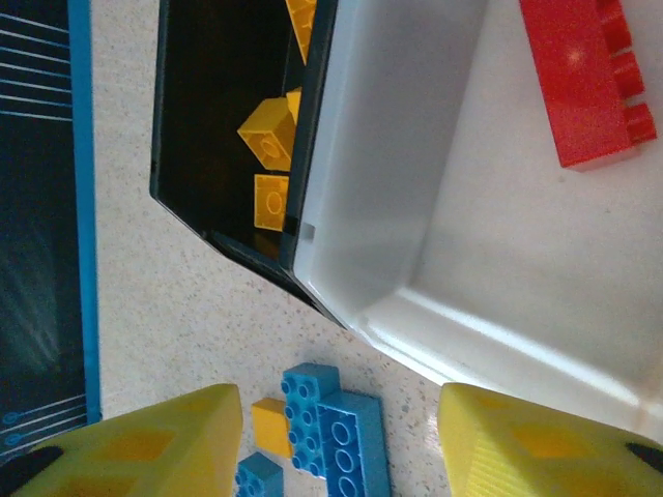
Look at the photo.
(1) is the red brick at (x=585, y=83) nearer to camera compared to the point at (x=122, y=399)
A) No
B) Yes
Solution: B
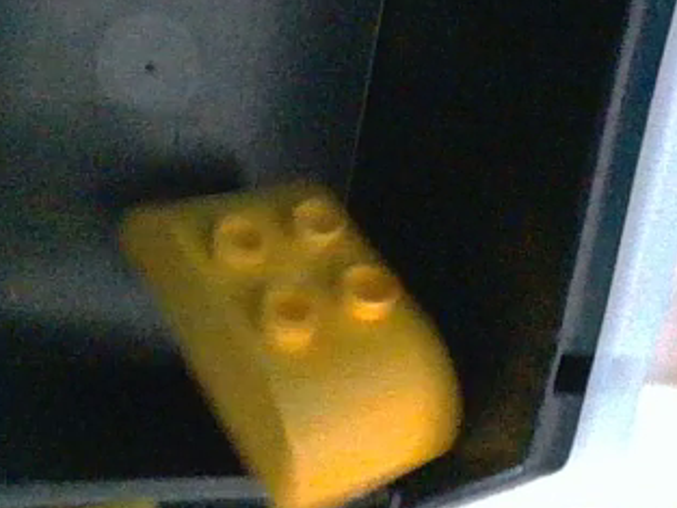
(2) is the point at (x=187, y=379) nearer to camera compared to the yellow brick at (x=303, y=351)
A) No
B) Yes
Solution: A
